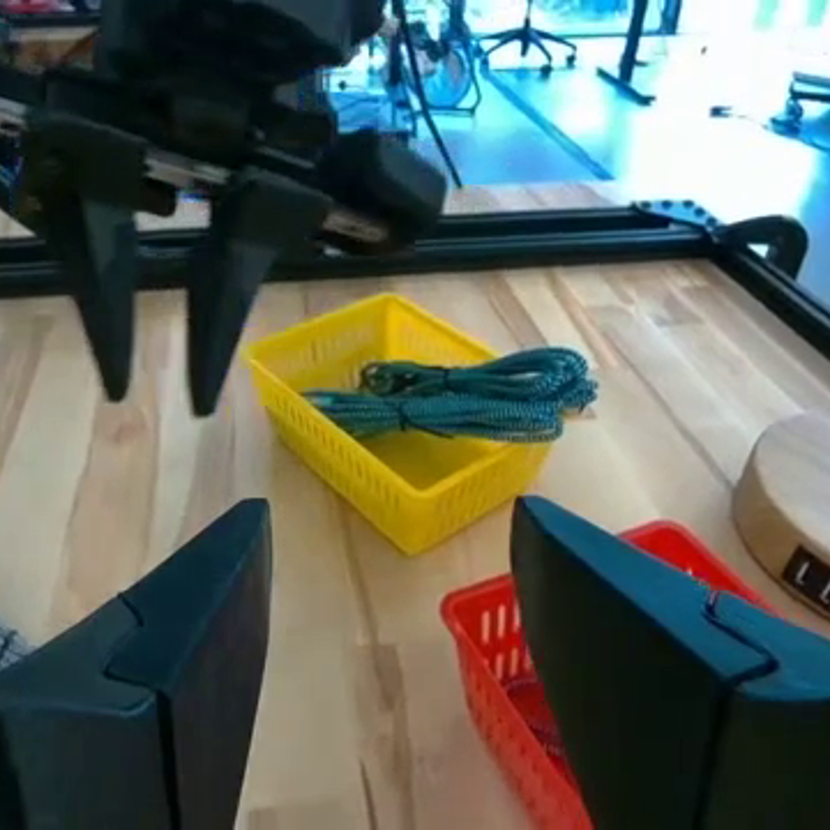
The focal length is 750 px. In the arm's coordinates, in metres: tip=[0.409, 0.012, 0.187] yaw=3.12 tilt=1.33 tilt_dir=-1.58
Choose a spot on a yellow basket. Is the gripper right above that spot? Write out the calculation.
Yellow basket: pixel (383, 476)
Going straight down, the gripper lands: below the image
Gap right in the image ≈ 0.003 m
Gap up in the image ≈ 0.184 m
Image right, in the arm's axes = (cos(yaw), sin(yaw)) = (cos(3.12), sin(3.12)) = (-1.000, 0.022)
Image up, in the arm's axes = (-sin(yaw), cos(yaw)) = (-0.022, -1.000)
Move = gap right × image right + gap up × image up = 0.003 × (-1.000, 0.022) + 0.184 × (-0.022, -1.000) = (-0.007, -0.184) m
Target = tip + move = (0.409, 0.012) + (-0.007, -0.184) = (0.402, -0.172) m
Length of the move = √((-0.007)² + (-0.184)²) = 0.184 m
Lined up (within 0.02 m)? 0.184 ≥ 0.02, so no
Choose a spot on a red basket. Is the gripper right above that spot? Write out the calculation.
Red basket: pixel (483, 612)
Going straight down, the gripper lands: below the image
Gap right in the image ≈ 0.037 m
Gap up in the image ≈ 0.110 m
Image right, in the arm's axes = (cos(yaw), sin(yaw)) = (cos(3.12), sin(3.12)) = (-1.000, 0.022)
Image up, in the arm's axes = (-sin(yaw), cos(yaw)) = (-0.022, -1.000)
Move = gap right × image right + gap up × image up = 0.037 × (-1.000, 0.022) + 0.110 × (-0.022, -1.000) = (-0.039, -0.109) m
Target = tip + move = (0.409, 0.012) + (-0.039, -0.109) = (0.370, -0.097) m
Length of the move = √((-0.039)² + (-0.109)²) = 0.116 m
Lined up (within 0.02 m)? 0.116 ≥ 0.02, so no
